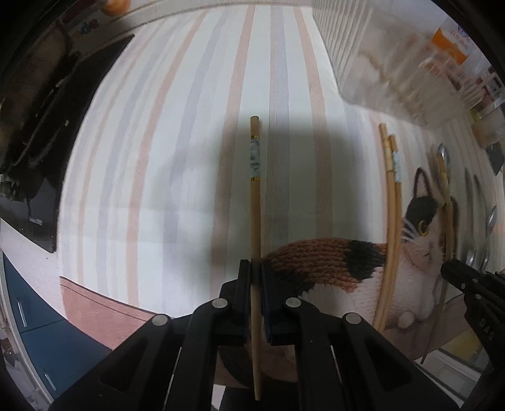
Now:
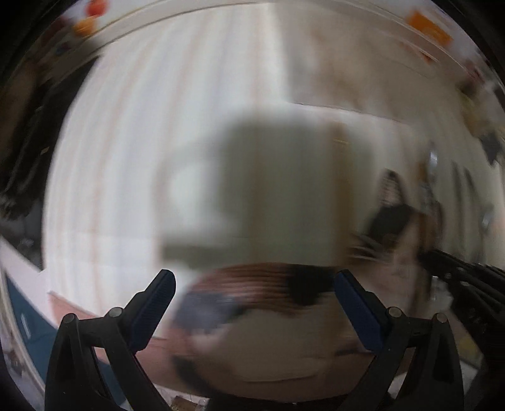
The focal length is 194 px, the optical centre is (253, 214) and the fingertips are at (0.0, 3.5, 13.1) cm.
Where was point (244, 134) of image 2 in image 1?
[303, 123]
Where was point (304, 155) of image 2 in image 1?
[354, 146]
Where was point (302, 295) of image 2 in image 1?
[359, 269]
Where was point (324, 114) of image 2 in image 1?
[369, 114]
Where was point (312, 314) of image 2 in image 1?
[367, 288]
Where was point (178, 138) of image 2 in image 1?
[237, 118]
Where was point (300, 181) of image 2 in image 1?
[352, 168]
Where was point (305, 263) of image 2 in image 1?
[361, 239]
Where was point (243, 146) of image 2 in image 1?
[302, 133]
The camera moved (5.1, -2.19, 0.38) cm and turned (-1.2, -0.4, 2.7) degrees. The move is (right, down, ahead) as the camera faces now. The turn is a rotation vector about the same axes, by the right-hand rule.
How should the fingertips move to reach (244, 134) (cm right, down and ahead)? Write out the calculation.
Same point in image 1: (303, 123)
Lens distortion: too large to triangulate
Depth by eye ~ 14.7 cm
Right of the camera ~ -0.7 cm
Down from the camera ~ -6.5 cm
From the fingertips = (right, down, depth) - fingertips = (-0.7, -6.5, 14.7) - (0.0, 3.5, 13.1) = (-0.7, -10.0, 1.6) cm
Between the fingers? no
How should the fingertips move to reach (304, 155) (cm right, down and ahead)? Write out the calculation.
Same point in image 1: (354, 146)
Lens distortion: too large to triangulate
Depth by eye ~ 14.3 cm
Right of the camera ~ 4.0 cm
Down from the camera ~ -4.7 cm
From the fingertips = (right, down, depth) - fingertips = (4.0, -4.7, 14.3) - (0.0, 3.5, 13.1) = (4.0, -8.2, 1.2) cm
Between the fingers? no
